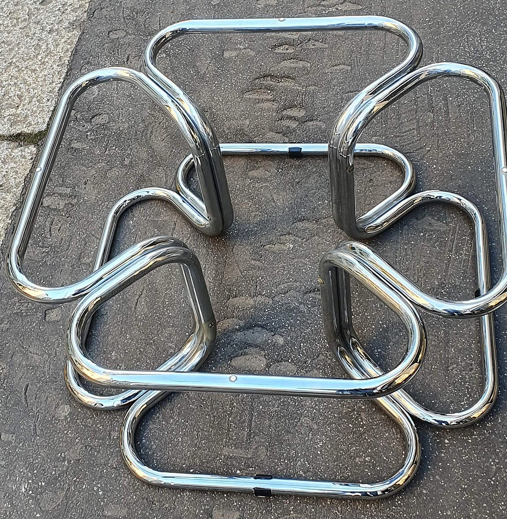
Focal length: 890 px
1. I need to know if the looping metal tube at (330, 263) is closer than 49 centimetres to the camera. Reply YES or NO.
NO.
2. camera to the curved chrome tube at (238, 380) distance pls
Give it in cm. Roughly is fine. Don't use digits.
One hundred eight centimetres.
3. Under 90 centimetres from the camera, the spot at pixel (263, 126)? Reply YES or NO.
NO.
4. I want to know how far the spot at pixel (475, 264) is from the camera. Give it in cm. Roughly is fine. Don't use digits.
One hundred forty-five centimetres.
5. depth from camera for the spot at pixel (12, 303)
Give it in cm. Roughly is fine. Don't use digits.
One hundred fifty-two centimetres.
